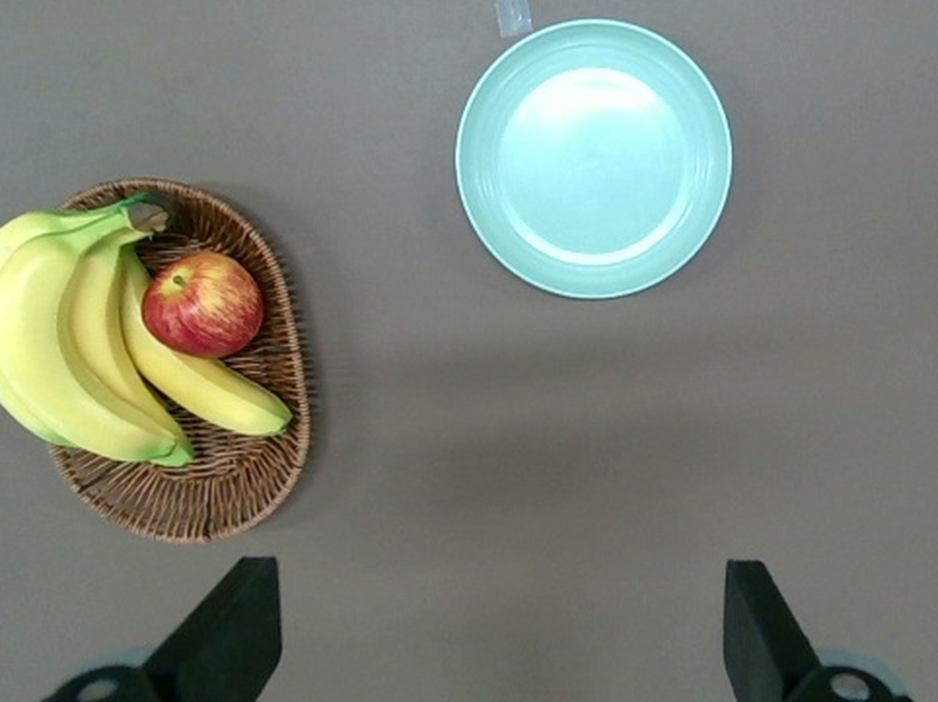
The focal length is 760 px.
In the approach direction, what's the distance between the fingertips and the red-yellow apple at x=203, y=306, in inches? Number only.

14.2

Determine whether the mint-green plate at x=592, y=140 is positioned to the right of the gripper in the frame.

yes

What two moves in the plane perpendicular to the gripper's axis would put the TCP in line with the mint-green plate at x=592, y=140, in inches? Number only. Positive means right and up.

1.5, 5.4

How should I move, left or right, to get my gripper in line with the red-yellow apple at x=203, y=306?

left

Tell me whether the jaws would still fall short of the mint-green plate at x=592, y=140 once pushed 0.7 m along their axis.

no

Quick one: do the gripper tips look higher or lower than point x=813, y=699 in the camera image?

higher

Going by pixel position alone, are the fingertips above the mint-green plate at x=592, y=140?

no

